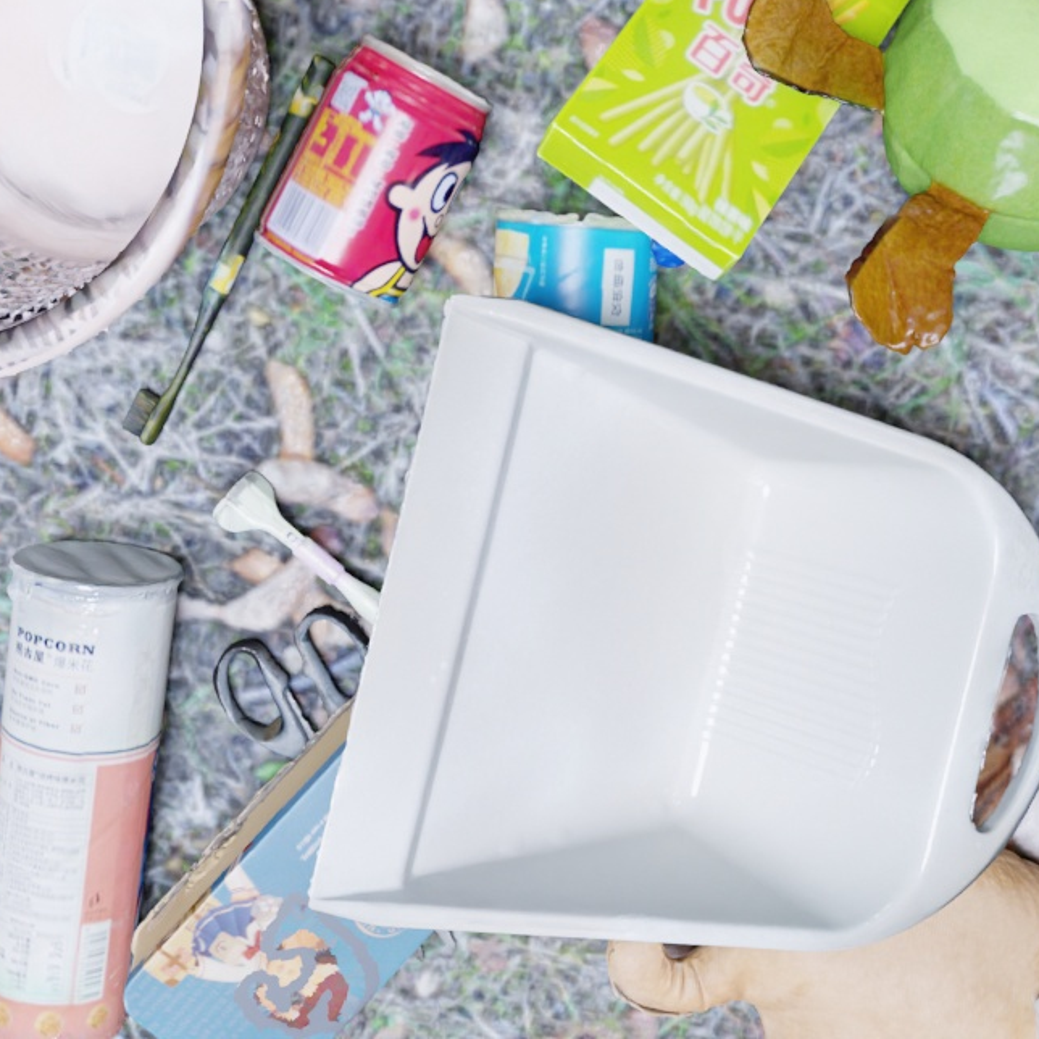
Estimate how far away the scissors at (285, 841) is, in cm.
67.8
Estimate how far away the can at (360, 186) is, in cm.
60.2
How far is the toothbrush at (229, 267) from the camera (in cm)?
63.8
